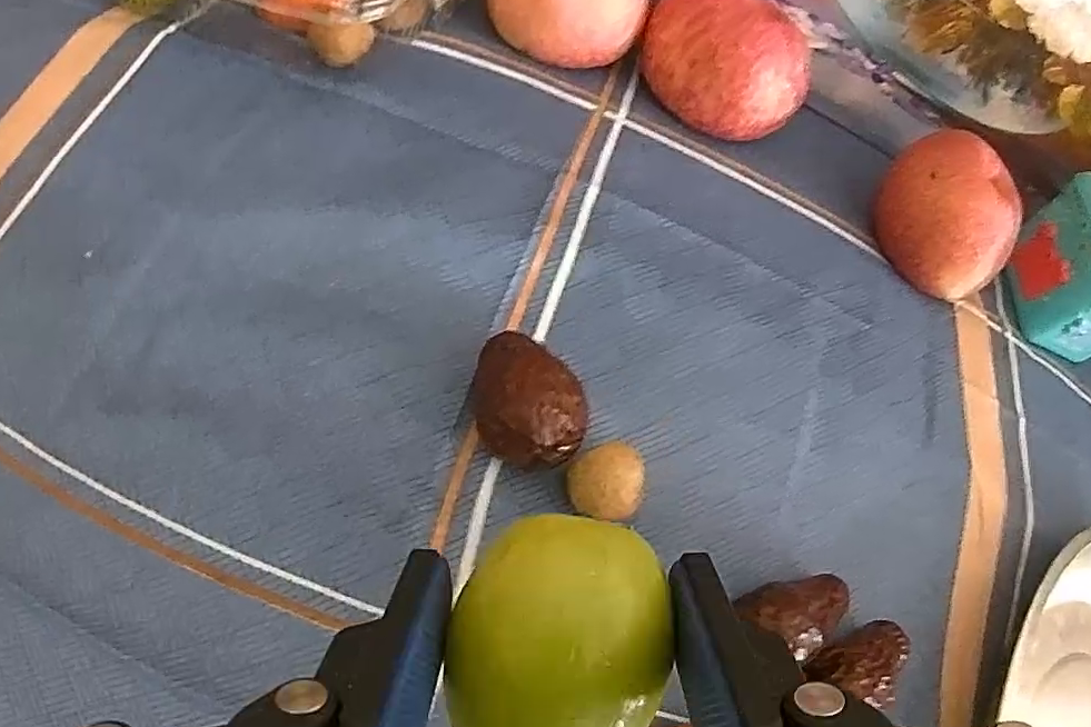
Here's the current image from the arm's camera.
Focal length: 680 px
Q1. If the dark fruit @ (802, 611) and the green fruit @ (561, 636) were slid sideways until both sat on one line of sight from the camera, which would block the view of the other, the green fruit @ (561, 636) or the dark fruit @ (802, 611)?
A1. the green fruit

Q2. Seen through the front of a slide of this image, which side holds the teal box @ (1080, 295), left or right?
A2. right

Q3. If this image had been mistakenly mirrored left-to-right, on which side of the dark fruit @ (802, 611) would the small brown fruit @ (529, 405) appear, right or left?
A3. right

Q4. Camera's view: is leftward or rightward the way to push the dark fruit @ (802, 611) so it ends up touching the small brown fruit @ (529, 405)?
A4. leftward

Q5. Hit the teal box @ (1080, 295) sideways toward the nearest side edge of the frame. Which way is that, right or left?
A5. right

